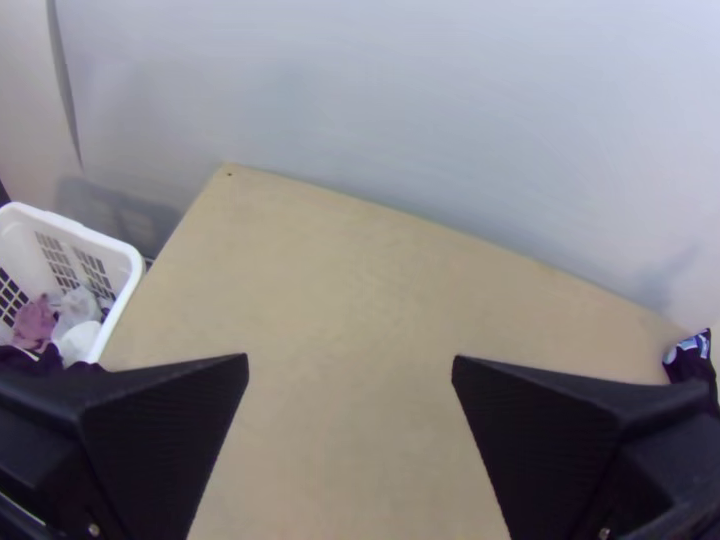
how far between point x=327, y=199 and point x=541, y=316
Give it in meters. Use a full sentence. A string stretched from point x=327, y=199 to point x=541, y=316 would measure 0.393 m.
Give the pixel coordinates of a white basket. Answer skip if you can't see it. x=75, y=228
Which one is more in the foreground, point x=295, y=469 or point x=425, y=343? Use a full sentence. Depth-wise, of point x=295, y=469 and point x=425, y=343, the nearer is point x=295, y=469.
